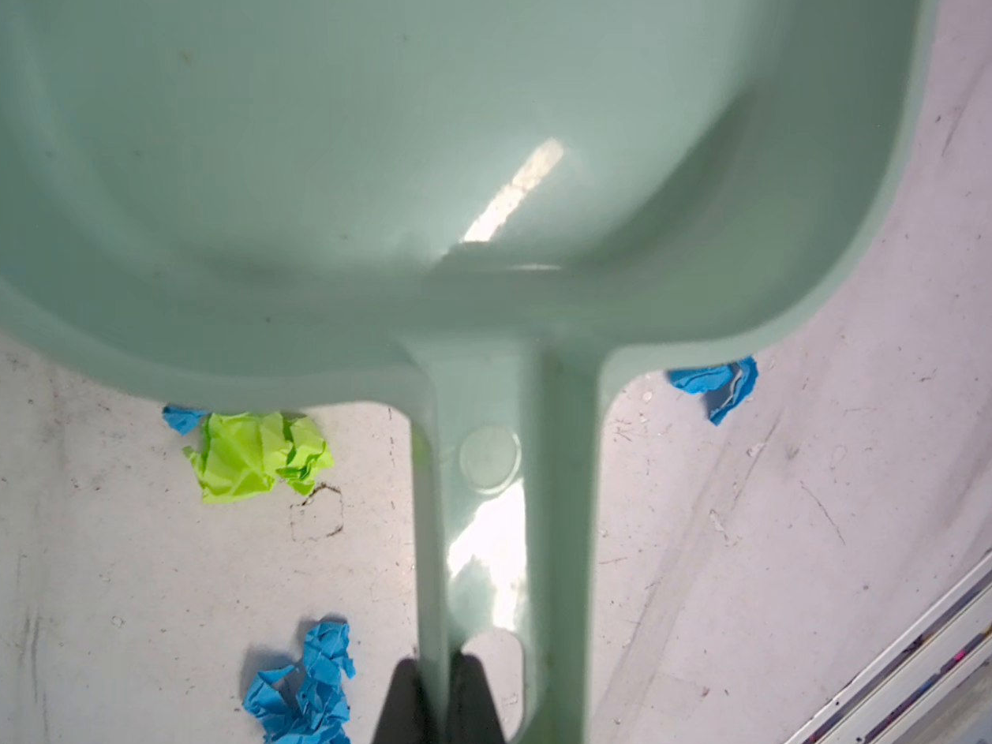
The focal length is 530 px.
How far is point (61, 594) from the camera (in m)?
0.192
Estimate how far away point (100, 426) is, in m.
0.178
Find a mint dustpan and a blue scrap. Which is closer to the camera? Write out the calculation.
Mint dustpan: at (458, 172), depth: about 9.8 cm
Blue scrap: at (305, 718), depth: about 20.8 cm
Compare the depths: 9.8 < 20.8
Answer: mint dustpan
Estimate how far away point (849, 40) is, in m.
0.089
